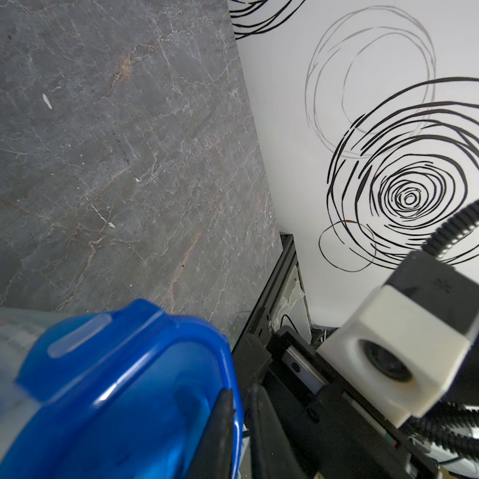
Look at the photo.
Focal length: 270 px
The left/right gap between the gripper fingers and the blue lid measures 27 mm to the left.
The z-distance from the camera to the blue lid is 64 mm.
